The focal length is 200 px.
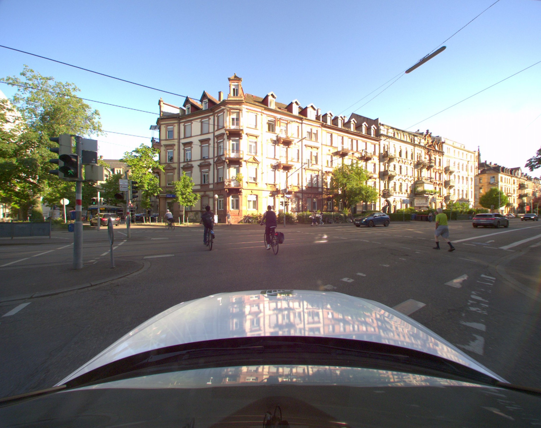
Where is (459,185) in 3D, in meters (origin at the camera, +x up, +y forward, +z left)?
(7.28, 55.49, -50.71)

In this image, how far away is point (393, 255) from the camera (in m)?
7.39

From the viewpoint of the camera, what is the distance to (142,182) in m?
27.7

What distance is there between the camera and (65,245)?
30.2 feet

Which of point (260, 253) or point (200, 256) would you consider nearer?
point (200, 256)

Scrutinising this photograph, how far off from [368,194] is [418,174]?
27.6 metres

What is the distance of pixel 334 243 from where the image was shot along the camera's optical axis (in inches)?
375

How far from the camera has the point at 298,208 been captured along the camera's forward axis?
3093cm

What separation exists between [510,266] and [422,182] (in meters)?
47.1

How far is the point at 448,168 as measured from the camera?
52.2 metres

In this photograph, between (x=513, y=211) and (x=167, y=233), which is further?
(x=513, y=211)

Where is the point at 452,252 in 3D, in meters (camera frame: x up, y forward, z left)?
(-1.56, 8.18, -7.20)

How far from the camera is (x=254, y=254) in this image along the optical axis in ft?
23.2

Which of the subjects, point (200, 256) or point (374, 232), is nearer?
point (200, 256)

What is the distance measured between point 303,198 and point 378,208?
1826cm

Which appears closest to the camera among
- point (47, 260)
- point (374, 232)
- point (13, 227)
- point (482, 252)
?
point (47, 260)

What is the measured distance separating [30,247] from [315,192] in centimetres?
2923

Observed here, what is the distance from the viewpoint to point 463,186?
5675cm

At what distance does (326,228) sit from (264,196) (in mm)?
11328

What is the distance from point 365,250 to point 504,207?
99.4 meters

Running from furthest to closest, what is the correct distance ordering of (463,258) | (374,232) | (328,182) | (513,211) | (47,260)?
(513,211), (328,182), (374,232), (463,258), (47,260)

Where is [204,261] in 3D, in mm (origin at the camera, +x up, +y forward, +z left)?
(-1411, 5995, 2064)

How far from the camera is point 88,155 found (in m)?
5.30
